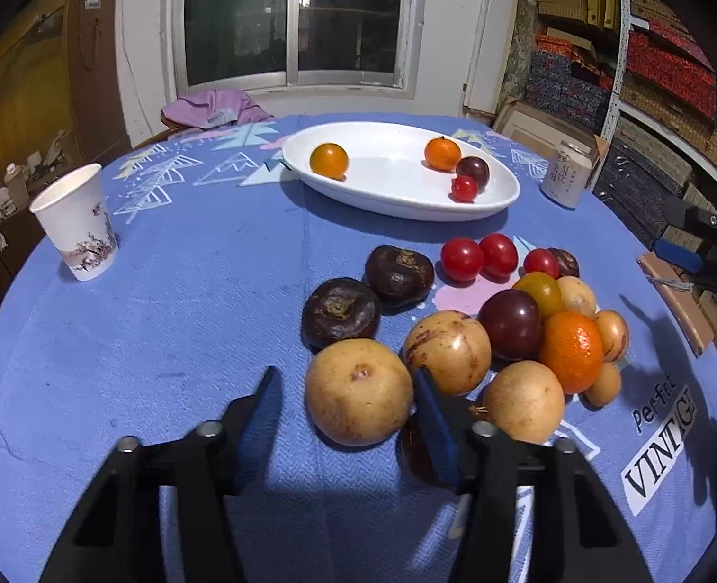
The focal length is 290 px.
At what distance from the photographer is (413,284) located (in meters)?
0.166

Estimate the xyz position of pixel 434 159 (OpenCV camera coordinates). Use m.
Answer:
(0.091, -0.158, 0.315)

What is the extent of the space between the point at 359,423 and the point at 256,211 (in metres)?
0.211

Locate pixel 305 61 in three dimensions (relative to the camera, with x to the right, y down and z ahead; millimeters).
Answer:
(-240, -1111, 1062)

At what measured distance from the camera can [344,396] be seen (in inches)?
3.97

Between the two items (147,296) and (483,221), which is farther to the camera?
(483,221)

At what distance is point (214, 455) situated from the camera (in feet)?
0.203

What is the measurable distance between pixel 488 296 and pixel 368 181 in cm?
16.8

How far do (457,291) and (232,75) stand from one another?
1500mm

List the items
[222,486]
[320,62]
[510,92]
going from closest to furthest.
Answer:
[222,486] < [320,62] < [510,92]

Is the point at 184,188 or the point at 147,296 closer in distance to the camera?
the point at 147,296

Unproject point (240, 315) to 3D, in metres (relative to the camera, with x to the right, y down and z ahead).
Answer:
(-0.070, 0.014, 0.163)

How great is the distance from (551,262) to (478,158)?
0.152 meters

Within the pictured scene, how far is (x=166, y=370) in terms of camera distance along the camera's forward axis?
0.428 feet

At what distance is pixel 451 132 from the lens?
0.499m

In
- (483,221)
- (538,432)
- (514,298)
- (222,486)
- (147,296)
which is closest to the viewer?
(222,486)

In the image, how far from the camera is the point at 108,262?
0.600 ft

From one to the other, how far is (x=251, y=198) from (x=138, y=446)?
249 mm

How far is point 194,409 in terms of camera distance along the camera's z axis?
119mm

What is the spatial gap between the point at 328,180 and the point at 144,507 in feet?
0.720

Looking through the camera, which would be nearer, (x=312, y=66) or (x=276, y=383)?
(x=276, y=383)

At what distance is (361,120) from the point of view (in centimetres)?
47.9

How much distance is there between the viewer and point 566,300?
16.3 cm
